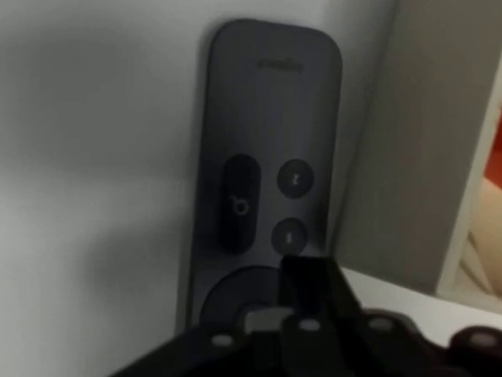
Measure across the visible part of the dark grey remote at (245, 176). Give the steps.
Actual span ≈ 4.7 cm
Opposite edges: (196, 171), (330, 186)
Span in the image = sqrt((330 - 196)^2 + (186 - 171)^2) = 135 px
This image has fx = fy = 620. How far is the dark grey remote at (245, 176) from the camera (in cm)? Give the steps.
Distance from the camera = focal length * actual span / span in the image = 620 * 4.7 / 135 = 21.6 cm
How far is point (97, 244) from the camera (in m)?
0.201
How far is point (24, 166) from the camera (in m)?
0.193
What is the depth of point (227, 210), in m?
0.202
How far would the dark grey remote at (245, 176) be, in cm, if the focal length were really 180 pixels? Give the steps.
Distance from the camera = focal length * actual span / span in the image = 180 * 4.7 / 135 = 6.3 cm
